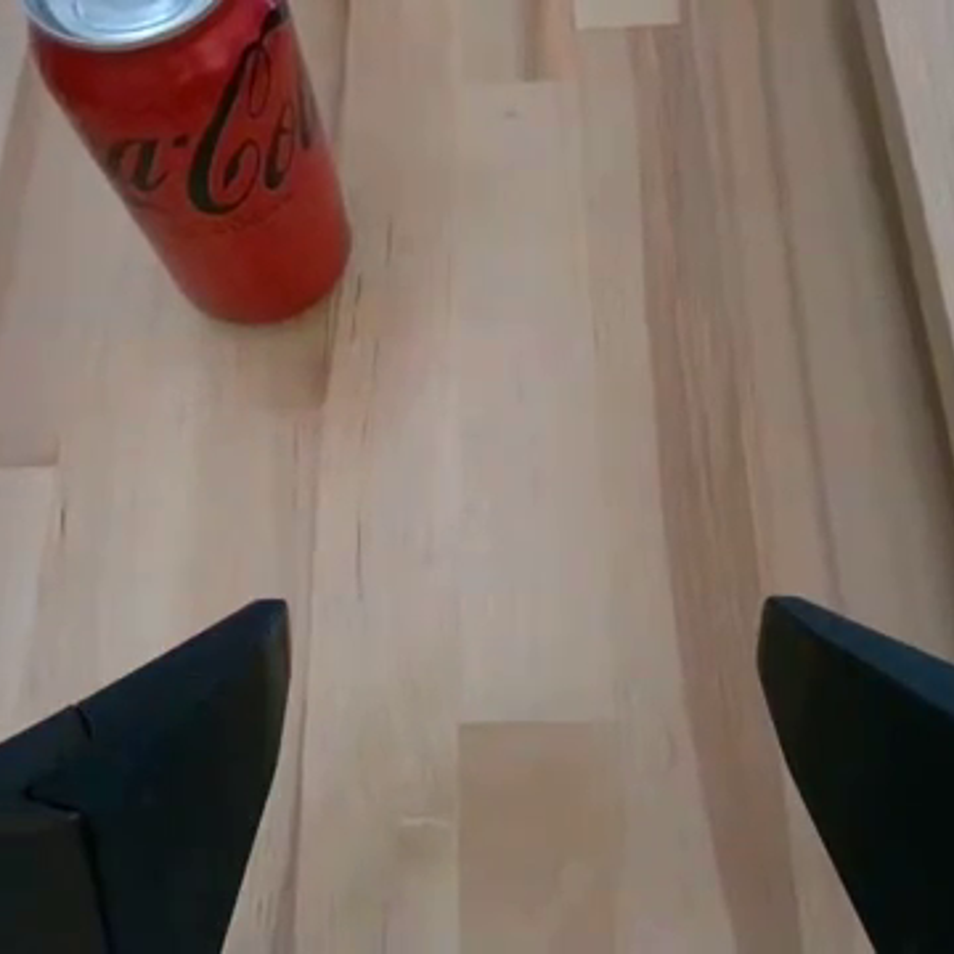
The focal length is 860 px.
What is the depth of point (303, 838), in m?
0.248
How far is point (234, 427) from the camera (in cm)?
29.4
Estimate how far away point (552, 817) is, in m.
0.245
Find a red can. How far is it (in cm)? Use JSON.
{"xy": [176, 75], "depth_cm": 20.0}
